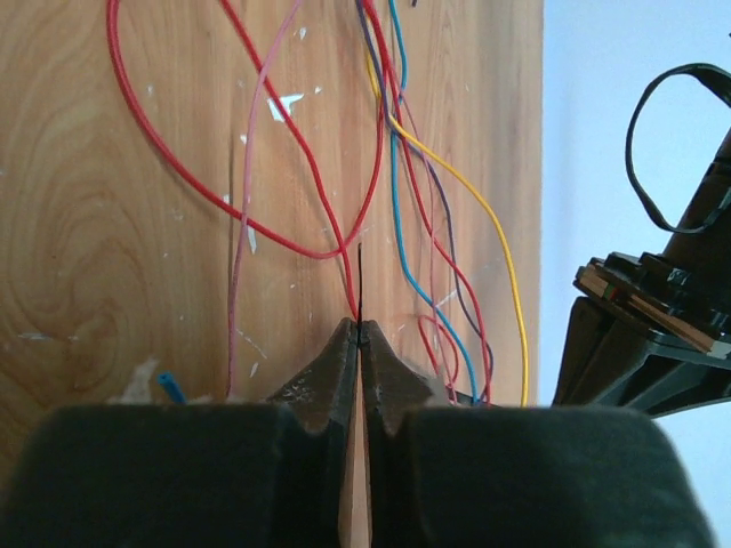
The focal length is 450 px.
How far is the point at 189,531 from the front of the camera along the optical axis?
28 millimetres

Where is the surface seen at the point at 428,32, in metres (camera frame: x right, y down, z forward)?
(0.035, -0.126, 0.232)

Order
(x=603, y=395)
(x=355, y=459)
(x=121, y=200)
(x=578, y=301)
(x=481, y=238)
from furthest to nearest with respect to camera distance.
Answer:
(x=481, y=238) > (x=578, y=301) > (x=603, y=395) > (x=355, y=459) > (x=121, y=200)

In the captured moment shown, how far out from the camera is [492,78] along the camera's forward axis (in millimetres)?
340

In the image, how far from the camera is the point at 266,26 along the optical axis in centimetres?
12.9

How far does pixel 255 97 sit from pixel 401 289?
0.11 meters

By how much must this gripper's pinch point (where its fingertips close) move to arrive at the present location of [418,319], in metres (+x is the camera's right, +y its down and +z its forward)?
(0.035, 0.005, 0.081)

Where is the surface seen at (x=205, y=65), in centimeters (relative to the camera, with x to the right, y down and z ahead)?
(-3.9, -5.2, 11.1)

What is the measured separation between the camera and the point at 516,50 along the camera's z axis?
16.16 inches

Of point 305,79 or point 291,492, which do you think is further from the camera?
point 305,79

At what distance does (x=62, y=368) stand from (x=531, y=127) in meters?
0.50

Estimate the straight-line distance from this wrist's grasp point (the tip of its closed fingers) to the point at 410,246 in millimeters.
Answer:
83

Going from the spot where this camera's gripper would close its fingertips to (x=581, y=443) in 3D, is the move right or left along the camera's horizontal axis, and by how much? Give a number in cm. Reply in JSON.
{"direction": "right", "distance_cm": 2.3}

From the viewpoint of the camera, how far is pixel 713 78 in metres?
0.17

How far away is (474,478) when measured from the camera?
3.3 centimetres

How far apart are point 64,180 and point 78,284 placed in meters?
0.02

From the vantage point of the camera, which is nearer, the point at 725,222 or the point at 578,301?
the point at 725,222

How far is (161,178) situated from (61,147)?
21 mm

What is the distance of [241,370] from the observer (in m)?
0.12

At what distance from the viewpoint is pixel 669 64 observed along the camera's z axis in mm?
498

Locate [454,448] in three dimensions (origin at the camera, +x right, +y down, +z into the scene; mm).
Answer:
(7, 14, 36)

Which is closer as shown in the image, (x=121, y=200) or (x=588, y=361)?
(x=121, y=200)

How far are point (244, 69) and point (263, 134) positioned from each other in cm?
1.8

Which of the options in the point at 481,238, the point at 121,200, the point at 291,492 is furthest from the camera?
the point at 481,238

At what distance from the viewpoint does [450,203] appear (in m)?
0.27

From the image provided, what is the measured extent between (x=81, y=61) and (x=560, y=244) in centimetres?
56.2

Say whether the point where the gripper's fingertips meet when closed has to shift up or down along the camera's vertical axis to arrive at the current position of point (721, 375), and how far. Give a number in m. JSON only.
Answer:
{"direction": "down", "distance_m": 0.030}
